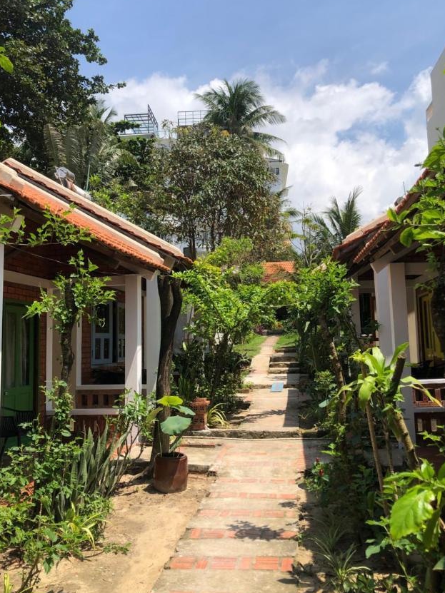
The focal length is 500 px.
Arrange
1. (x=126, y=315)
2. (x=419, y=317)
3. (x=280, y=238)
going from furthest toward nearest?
(x=280, y=238), (x=419, y=317), (x=126, y=315)

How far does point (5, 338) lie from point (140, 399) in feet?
9.49

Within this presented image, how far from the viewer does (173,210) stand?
709 inches

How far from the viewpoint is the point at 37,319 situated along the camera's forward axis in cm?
851

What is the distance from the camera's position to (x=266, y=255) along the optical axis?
21190 millimetres

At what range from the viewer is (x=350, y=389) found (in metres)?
3.07

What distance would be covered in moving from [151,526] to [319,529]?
162 cm

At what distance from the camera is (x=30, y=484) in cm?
481

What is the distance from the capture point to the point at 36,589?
3629 mm

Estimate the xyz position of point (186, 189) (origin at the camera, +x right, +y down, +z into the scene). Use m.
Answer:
(-1.31, -3.85, 17.87)

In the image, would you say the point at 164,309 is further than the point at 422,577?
Yes

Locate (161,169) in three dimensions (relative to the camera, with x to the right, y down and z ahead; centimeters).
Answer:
(-224, -465, 1820)

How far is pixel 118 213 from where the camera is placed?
54.7ft

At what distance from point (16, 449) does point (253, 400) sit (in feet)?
27.3

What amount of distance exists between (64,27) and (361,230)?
14.4 metres

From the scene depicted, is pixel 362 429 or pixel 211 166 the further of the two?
pixel 211 166

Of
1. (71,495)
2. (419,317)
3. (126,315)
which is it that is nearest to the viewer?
(71,495)

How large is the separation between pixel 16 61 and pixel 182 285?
10365 mm

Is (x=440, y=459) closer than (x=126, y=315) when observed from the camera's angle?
Yes

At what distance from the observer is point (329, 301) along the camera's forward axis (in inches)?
230

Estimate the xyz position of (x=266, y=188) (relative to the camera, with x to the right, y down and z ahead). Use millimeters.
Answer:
(1612, -3994, 18405)

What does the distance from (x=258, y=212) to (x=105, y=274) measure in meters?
10.9

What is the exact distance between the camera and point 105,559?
418 cm
